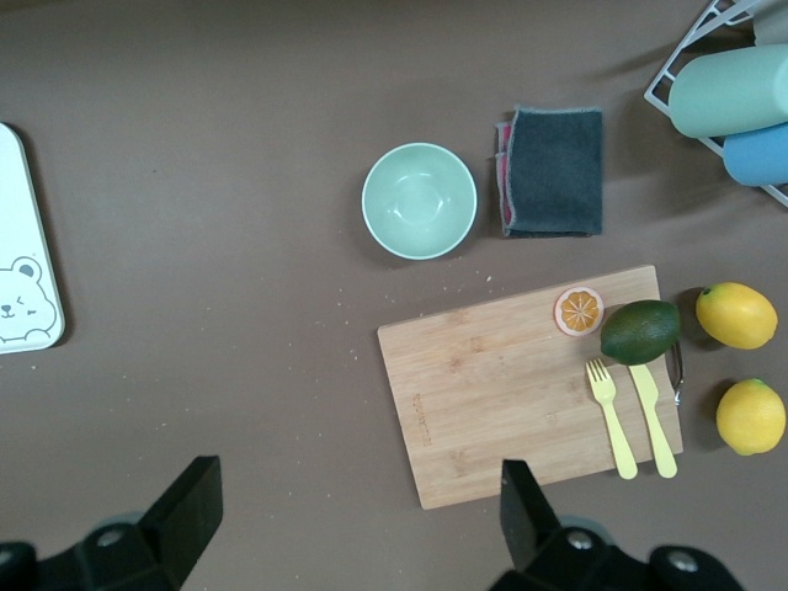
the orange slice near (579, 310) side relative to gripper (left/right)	right
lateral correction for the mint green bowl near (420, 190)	right
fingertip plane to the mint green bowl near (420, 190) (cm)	38.5
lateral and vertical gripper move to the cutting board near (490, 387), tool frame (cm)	12.5 to the right, then 9.2 down
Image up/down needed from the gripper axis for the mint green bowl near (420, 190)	up
